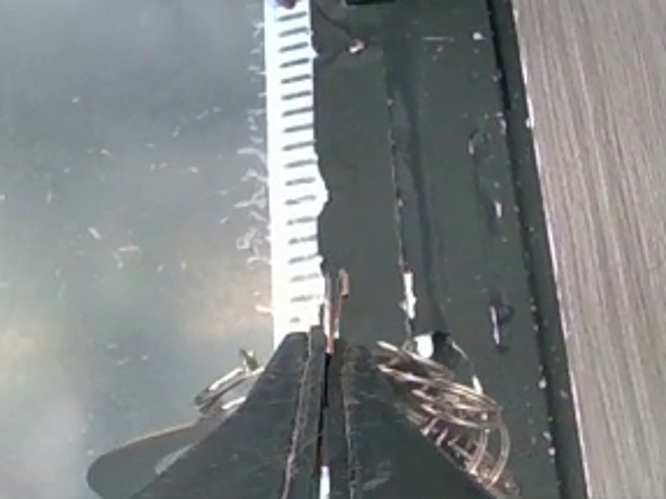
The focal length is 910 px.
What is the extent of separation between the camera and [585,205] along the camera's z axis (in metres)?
0.438

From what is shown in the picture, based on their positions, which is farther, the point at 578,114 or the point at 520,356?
the point at 578,114

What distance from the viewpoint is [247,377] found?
17.55 inches

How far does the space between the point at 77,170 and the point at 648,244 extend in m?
0.314

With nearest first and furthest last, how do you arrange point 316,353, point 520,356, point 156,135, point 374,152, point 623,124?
point 316,353 → point 520,356 → point 623,124 → point 374,152 → point 156,135

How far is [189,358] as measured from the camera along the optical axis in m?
0.459

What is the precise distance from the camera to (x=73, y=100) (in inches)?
21.51

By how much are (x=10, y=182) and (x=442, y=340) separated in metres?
0.275

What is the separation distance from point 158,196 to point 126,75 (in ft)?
0.293

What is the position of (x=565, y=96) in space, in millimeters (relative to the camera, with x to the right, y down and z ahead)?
(119, -78, 464)

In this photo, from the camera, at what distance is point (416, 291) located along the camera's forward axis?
44.2 cm

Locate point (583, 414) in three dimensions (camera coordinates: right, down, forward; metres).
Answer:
(0.111, 0.073, 0.400)

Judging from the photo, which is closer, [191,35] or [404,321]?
[404,321]

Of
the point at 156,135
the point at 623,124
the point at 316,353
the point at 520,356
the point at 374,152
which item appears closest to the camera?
the point at 316,353

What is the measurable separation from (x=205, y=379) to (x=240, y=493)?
1.232 feet

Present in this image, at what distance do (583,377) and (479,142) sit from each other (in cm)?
13.2

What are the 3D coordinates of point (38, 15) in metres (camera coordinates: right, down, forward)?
(-0.189, -0.150, 0.583)

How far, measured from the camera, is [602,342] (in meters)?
0.411

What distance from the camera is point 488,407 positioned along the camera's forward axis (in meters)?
0.403

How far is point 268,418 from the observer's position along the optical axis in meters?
0.105

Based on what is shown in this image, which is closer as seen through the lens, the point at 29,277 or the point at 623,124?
the point at 623,124

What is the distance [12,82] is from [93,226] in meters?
0.127

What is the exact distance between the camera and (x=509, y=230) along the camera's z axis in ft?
1.452
